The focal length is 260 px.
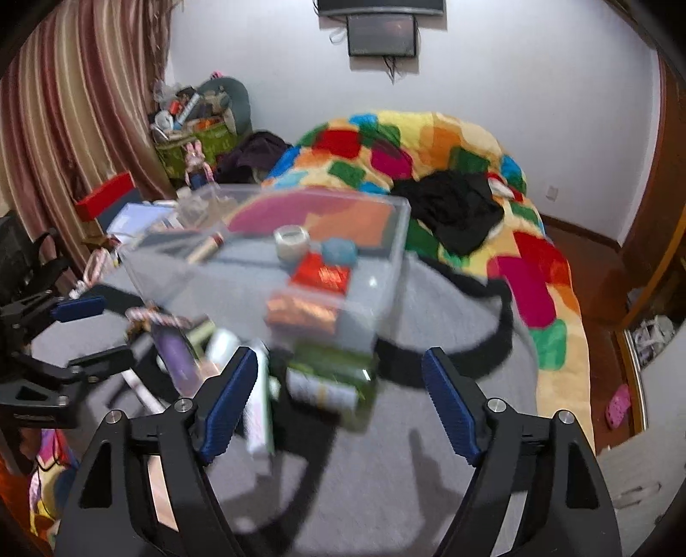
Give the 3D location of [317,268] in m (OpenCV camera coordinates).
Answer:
(-0.021, -0.017, 0.277)

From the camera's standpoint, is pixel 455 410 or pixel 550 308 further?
pixel 550 308

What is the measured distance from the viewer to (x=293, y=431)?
152 millimetres

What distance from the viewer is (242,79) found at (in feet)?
4.523

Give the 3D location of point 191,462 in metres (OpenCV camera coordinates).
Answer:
(-0.036, 0.044, 0.047)

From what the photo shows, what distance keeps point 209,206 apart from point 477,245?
51.0 centimetres

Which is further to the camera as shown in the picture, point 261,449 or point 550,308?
point 550,308

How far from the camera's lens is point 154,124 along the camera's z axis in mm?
1356

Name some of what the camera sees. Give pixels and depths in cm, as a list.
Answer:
- patchwork quilt (428, 142): 71.5 cm
- green bottle (329, 381): 14.1 cm
- red packet (321, 274): 26.7 cm
- white tube (259, 411): 14.1 cm

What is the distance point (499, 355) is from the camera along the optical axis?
0.190m

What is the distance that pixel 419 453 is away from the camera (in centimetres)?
14.0

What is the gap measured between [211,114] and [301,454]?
1.997 meters

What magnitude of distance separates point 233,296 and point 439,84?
5.502 feet

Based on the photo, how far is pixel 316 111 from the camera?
148.7 centimetres

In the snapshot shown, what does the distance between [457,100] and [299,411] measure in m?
1.734

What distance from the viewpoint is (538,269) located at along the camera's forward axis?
43.8cm

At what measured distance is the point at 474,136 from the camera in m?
0.686

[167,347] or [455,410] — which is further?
[167,347]
